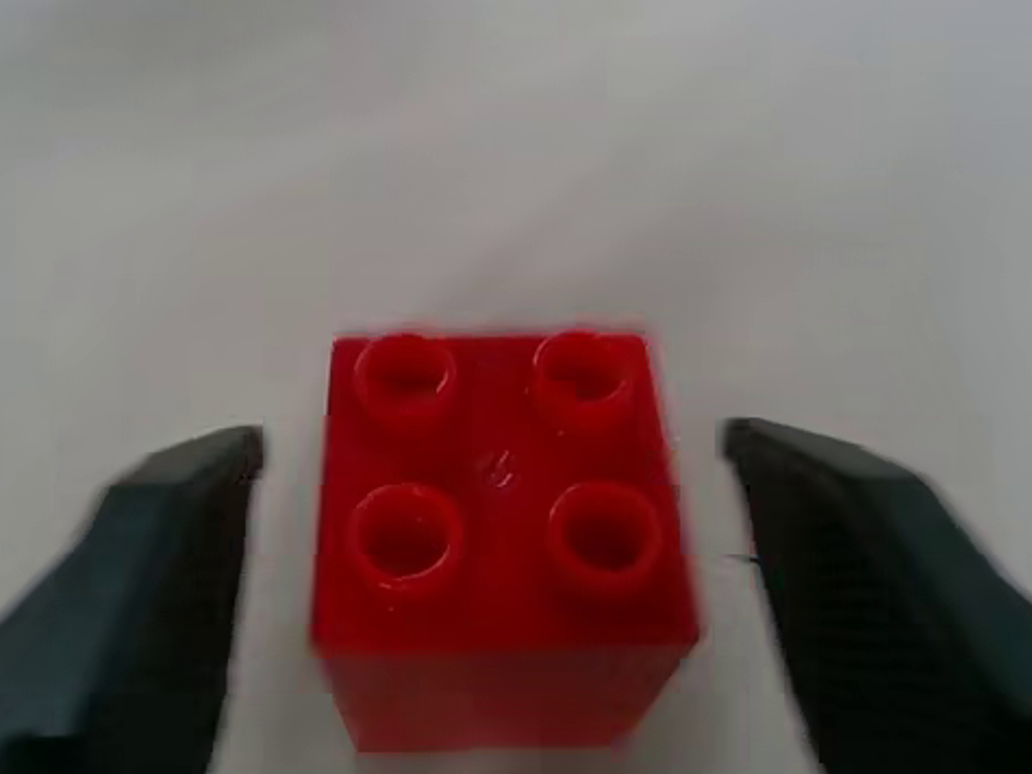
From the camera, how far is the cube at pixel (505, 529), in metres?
0.081
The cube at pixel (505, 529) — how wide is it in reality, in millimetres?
33
